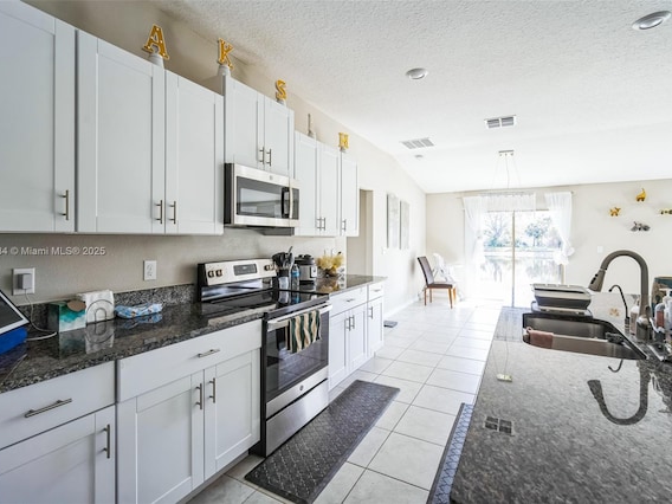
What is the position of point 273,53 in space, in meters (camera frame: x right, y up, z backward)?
(-0.48, 1.53, -2.63)

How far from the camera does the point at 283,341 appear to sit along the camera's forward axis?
2.12m

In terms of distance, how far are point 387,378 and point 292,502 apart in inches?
66.9

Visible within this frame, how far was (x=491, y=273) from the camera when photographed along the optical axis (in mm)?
7496

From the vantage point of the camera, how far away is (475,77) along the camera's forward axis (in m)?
2.99

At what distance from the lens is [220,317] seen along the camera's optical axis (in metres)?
1.85

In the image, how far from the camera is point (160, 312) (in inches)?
76.8

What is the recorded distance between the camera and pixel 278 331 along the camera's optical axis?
209 cm

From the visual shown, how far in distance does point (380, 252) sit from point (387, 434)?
126 inches

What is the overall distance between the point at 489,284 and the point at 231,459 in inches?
272

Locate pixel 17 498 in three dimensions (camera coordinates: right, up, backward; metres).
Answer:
(-1.00, -0.77, -1.05)

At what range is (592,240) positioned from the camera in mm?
6638

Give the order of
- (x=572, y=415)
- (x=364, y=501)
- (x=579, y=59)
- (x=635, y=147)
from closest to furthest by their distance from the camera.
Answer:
(x=572, y=415)
(x=364, y=501)
(x=579, y=59)
(x=635, y=147)

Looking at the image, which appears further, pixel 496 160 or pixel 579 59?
pixel 496 160

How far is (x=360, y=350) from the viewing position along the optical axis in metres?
3.27

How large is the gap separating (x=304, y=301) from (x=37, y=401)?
1508 mm

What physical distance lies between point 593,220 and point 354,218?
5.49m

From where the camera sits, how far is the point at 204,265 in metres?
2.33

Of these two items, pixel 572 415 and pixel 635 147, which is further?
pixel 635 147

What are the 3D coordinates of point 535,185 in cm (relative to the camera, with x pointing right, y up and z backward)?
(401, 134, -691)

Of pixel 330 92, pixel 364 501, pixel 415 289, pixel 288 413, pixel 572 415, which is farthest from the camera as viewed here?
pixel 415 289

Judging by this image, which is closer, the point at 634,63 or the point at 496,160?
the point at 634,63

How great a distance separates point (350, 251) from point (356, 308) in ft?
6.91
